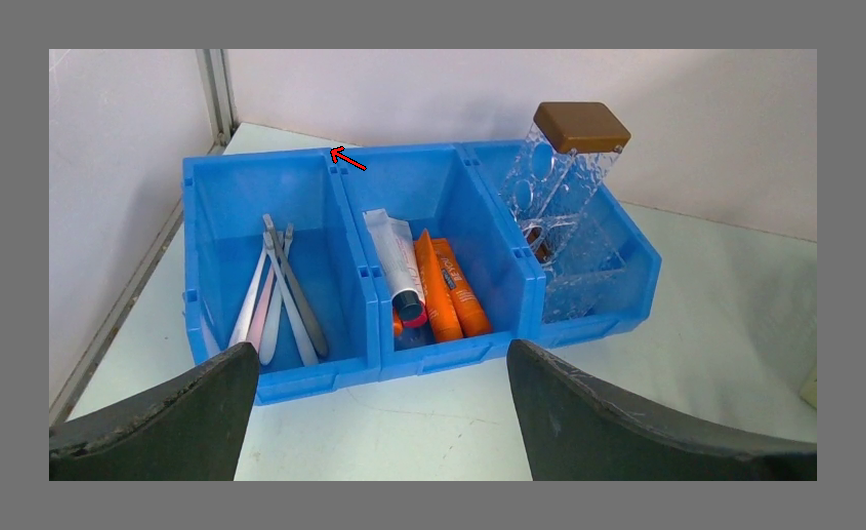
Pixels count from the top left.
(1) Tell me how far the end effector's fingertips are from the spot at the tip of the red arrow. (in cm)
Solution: 37.3
